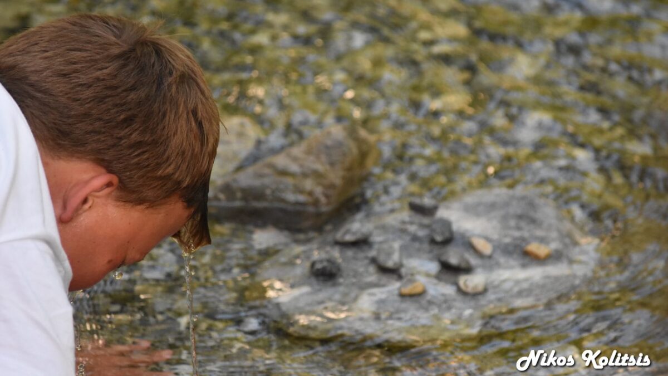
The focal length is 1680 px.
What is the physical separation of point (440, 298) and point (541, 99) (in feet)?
12.1

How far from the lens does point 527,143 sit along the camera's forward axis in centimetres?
870

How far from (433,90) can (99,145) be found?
20.6 ft

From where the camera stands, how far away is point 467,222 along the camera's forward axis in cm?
701

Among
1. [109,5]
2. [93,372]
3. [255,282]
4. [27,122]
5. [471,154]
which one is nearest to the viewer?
[27,122]

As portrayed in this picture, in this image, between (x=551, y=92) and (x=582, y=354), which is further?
(x=551, y=92)

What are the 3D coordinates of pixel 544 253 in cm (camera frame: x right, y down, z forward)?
(81, 25, 646)

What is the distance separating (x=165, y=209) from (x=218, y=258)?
9.56ft

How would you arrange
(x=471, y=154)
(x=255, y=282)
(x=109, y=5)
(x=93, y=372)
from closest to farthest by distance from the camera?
1. (x=93, y=372)
2. (x=255, y=282)
3. (x=471, y=154)
4. (x=109, y=5)

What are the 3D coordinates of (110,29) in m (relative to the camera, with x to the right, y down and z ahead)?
(-0.47, -0.33, 3.52)

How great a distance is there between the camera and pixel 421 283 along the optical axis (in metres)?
6.06

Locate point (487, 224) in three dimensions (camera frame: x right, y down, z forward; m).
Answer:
(0.64, 0.15, 6.97)

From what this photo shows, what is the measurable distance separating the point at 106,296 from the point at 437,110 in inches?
143

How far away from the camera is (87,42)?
341cm

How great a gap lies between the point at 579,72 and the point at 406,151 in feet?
6.51

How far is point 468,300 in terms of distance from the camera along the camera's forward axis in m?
5.98

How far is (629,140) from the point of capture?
8805mm

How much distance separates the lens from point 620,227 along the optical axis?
281 inches

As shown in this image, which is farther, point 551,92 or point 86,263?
point 551,92

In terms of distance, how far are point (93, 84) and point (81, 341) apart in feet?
7.33

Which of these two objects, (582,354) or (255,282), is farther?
(255,282)

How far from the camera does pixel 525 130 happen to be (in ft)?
29.3

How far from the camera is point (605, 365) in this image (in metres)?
5.16
